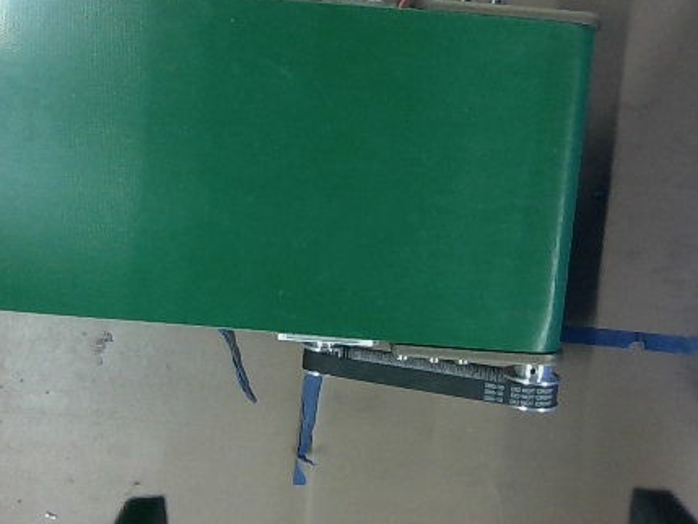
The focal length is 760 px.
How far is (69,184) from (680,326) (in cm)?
32.9

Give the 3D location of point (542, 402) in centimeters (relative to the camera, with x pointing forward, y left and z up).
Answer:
(35.4, -9.0, -6.5)

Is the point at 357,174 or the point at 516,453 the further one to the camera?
the point at 516,453

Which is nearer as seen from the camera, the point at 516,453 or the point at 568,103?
the point at 568,103

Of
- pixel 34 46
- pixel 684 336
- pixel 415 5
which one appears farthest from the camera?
pixel 684 336

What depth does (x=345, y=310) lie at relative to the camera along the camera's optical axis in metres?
0.346

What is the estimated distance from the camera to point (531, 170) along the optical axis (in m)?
0.341

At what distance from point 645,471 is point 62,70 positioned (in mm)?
375

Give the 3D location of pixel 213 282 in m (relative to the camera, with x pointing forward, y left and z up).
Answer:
(0.343, 0.061, -0.009)

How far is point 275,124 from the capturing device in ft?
1.100

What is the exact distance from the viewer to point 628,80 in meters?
0.401

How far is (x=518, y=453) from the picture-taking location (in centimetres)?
43.4

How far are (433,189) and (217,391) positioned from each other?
0.571ft

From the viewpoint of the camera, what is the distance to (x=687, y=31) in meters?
0.398

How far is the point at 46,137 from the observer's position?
33.3 cm

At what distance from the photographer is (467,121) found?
337 mm

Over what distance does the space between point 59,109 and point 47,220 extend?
0.163ft

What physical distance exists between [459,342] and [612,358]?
0.124m

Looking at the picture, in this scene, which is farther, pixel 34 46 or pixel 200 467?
pixel 200 467

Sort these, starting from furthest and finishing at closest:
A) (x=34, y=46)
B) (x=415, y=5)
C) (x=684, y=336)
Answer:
(x=684, y=336)
(x=415, y=5)
(x=34, y=46)

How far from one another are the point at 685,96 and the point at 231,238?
0.829ft

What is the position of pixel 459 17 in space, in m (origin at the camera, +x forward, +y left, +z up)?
(0.328, -0.048, 0.107)

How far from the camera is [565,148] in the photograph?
340 millimetres
